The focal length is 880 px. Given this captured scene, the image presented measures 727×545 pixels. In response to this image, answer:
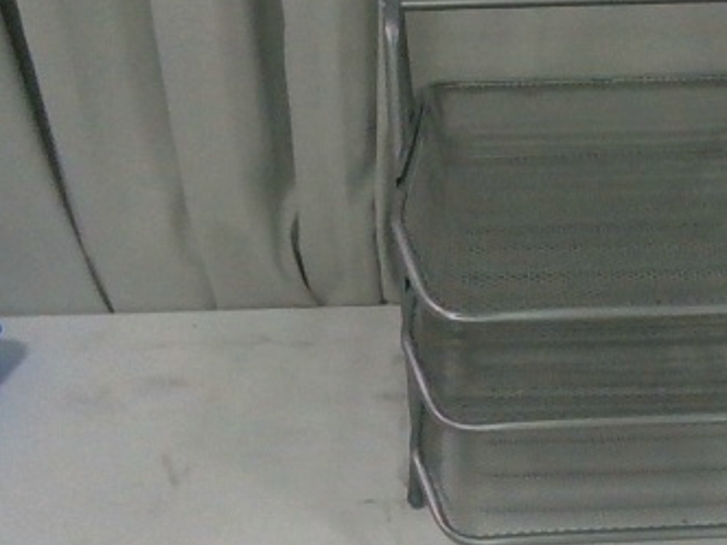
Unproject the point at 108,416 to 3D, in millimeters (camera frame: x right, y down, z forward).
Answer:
(-175, 101, 617)

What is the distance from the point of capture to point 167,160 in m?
0.702

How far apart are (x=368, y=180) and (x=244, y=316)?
0.155 m

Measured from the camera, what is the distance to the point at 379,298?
2.378 ft

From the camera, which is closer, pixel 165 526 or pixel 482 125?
pixel 165 526

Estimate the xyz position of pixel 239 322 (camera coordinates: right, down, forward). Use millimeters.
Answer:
(-98, 42, 721)

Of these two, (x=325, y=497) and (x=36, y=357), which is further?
(x=36, y=357)

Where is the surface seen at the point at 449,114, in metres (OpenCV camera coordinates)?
(0.065, -0.115, 0.656)

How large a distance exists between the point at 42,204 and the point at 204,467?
264mm

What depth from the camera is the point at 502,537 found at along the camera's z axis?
435 millimetres

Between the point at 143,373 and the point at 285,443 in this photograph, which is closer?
the point at 285,443

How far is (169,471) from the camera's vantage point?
1.817 feet

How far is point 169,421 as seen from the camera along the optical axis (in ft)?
1.984

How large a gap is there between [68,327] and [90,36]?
0.772 ft

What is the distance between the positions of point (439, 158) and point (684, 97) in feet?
0.606

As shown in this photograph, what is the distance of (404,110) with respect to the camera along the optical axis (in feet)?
1.817

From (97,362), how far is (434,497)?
0.340m

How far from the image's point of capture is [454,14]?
2.055 feet

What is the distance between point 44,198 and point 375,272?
0.834 ft

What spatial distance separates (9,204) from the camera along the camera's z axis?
0.698 meters

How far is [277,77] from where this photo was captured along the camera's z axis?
26.32 inches
